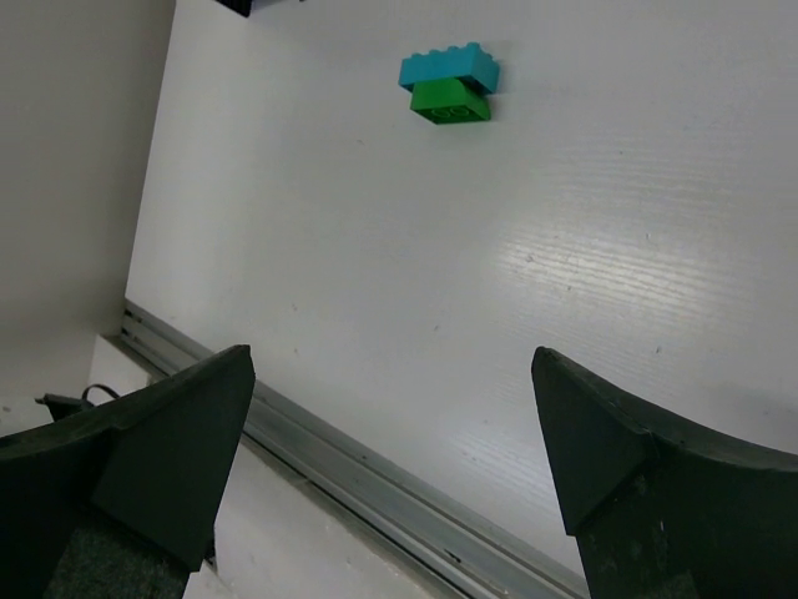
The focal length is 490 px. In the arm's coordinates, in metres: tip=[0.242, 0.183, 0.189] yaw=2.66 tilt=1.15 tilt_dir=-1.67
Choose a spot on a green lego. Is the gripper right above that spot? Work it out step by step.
Green lego: pixel (451, 104)
Spot straight below the gripper: (597, 362)
Gap right in the picture ~ -0.072 m
Gap up in the picture ~ 0.166 m
Picture right, in the arm's axes = (cos(yaw), sin(yaw)) = (cos(2.66), sin(2.66)) = (-0.886, 0.463)
Picture up, in the arm's axes = (-sin(yaw), cos(yaw)) = (-0.463, -0.886)
Move = gap right * picture right + gap up * picture up = -0.072 * (-0.886, 0.463) + 0.166 * (-0.463, -0.886) = (-0.013, -0.180) m
Goal = tip + move = (0.242, 0.183) + (-0.013, -0.180) = (0.229, 0.003) m
Distance to move = sqrt((-0.013)**2 + (-0.180)**2) = 0.180 m
Lined up (within 0.02 m)? 0.180 >= 0.02, so no
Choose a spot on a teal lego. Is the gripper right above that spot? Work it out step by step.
Teal lego: pixel (448, 68)
Spot straight below the gripper: (597, 362)
Gap right in the picture ~ -0.073 m
Gap up in the picture ~ 0.192 m
Picture right, in the arm's axes = (cos(yaw), sin(yaw)) = (cos(2.66), sin(2.66)) = (-0.886, 0.463)
Picture up, in the arm's axes = (-sin(yaw), cos(yaw)) = (-0.463, -0.886)
Move = gap right * picture right + gap up * picture up = -0.073 * (-0.886, 0.463) + 0.192 * (-0.463, -0.886) = (-0.024, -0.204) m
Goal = tip + move = (0.242, 0.183) + (-0.024, -0.204) = (0.218, -0.021) m
Distance to move = sqrt((-0.024)**2 + (-0.204)**2) = 0.205 m
Lined up (within 0.02 m)? 0.205 >= 0.02, so no
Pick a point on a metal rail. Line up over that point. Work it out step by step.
Metal rail: pixel (374, 481)
Spot straight below the gripper: (597, 362)
Gap right in the picture ~ -0.178 m
Gap up in the picture ~ -0.092 m
Picture right, in the arm's axes = (cos(yaw), sin(yaw)) = (cos(2.66), sin(2.66)) = (-0.886, 0.463)
Picture up, in the arm's axes = (-sin(yaw), cos(yaw)) = (-0.463, -0.886)
Move = gap right * picture right + gap up * picture up = -0.178 * (-0.886, 0.463) + (-0.092) * (-0.463, -0.886) = (0.200, -0.001) m
Goal = tip + move = (0.242, 0.183) + (0.200, -0.001) = (0.442, 0.182) m
Distance to move = sqrt(0.200**2 + (-0.001)**2) = 0.200 m
Lined up to begin with (within 0.02 m)? 0.200 >= 0.02, so no
